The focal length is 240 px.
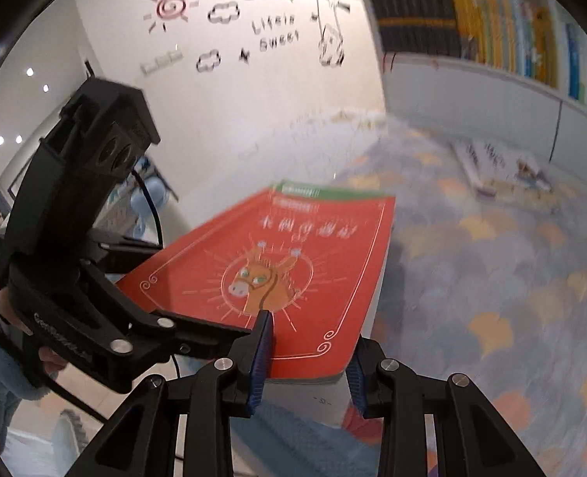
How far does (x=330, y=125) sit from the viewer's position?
2.072 feet

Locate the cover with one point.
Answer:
(285, 262)

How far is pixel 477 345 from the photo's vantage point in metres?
0.153

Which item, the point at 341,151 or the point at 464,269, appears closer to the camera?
the point at 464,269

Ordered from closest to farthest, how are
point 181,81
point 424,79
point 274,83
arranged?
point 424,79 → point 181,81 → point 274,83

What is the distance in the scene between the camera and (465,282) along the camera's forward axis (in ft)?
0.655

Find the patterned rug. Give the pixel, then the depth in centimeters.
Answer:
(495, 274), 19.2 centimeters

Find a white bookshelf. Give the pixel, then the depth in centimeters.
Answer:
(472, 89), 36.9 centimeters

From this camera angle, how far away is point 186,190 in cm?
137.7

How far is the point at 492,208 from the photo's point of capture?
0.846 feet

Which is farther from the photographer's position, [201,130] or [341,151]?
[201,130]

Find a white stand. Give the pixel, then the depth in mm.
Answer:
(300, 402), 184 mm

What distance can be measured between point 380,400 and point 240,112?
5.451 ft

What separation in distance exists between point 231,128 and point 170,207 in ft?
4.135

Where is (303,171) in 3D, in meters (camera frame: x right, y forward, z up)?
(0.019, 0.470, 0.134)

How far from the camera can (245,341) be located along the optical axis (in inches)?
3.47

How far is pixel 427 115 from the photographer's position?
0.516 metres

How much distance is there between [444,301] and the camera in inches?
7.77

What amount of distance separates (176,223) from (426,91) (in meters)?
0.655

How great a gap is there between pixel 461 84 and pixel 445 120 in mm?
119

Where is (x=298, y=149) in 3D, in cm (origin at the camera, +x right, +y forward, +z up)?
(1.1, 56.2, 21.8)
